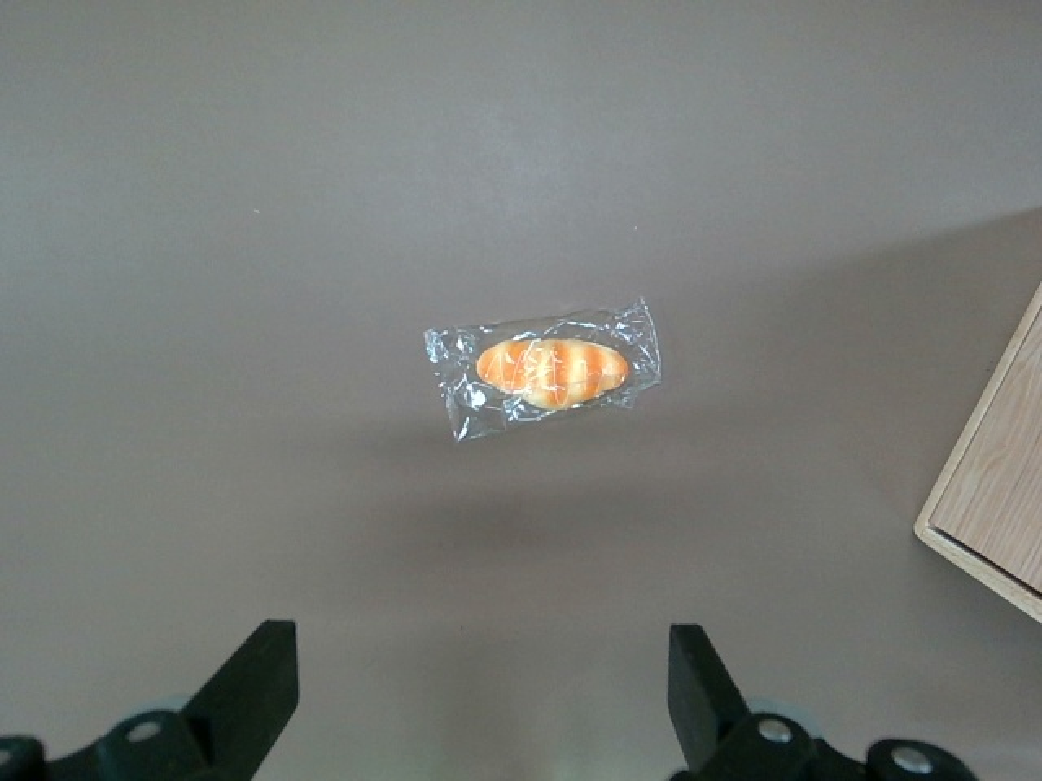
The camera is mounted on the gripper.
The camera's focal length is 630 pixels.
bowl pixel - Not in view
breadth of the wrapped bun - 6.2 centimeters
